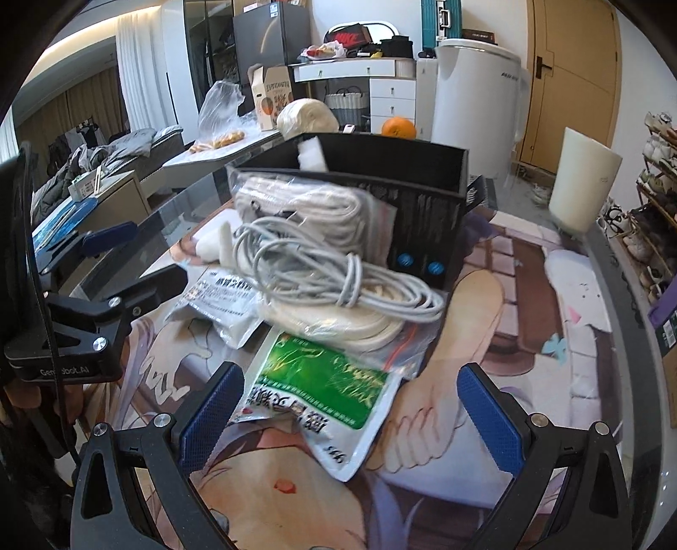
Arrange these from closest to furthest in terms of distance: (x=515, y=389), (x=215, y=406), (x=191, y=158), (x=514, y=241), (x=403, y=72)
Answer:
(x=215, y=406)
(x=515, y=389)
(x=514, y=241)
(x=191, y=158)
(x=403, y=72)

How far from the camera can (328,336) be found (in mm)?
138

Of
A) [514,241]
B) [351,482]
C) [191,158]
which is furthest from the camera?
[191,158]

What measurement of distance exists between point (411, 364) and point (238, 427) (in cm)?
10.1

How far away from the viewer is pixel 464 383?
0.332ft

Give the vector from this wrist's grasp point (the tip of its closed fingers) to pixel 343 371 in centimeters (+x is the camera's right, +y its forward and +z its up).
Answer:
(-0.5, 0.4, -0.5)

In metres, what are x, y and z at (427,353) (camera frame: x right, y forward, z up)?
(0.045, 0.146, -0.035)

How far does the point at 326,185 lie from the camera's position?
13.9 centimetres

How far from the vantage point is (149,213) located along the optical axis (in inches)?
21.86

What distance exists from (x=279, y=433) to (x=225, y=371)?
0.049m

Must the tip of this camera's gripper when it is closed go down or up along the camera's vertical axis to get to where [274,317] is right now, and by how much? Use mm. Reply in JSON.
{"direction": "up", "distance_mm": 23}

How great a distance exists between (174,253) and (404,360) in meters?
0.247

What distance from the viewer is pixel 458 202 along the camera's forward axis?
0.431ft

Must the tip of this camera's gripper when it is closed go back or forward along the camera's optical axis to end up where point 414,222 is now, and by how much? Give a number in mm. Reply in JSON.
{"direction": "forward", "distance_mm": 25}

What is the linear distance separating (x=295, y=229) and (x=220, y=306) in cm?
7.8

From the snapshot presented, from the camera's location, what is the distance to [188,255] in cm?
22.2

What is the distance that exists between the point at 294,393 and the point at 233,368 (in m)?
0.033

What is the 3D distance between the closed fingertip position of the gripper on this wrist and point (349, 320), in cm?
2.4

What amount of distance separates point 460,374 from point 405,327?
51 millimetres

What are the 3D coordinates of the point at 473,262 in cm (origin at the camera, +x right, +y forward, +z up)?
(10.2, 19.9, 2.6)

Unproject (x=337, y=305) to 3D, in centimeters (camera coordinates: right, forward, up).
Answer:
(-0.7, 14.3, -0.7)

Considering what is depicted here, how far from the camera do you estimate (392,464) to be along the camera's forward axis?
4.11 inches

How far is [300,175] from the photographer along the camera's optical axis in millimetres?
154

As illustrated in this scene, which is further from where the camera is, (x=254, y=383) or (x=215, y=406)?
(x=254, y=383)

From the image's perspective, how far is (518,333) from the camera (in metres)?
0.150

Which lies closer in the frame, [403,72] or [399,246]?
[399,246]

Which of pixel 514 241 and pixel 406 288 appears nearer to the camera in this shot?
pixel 406 288
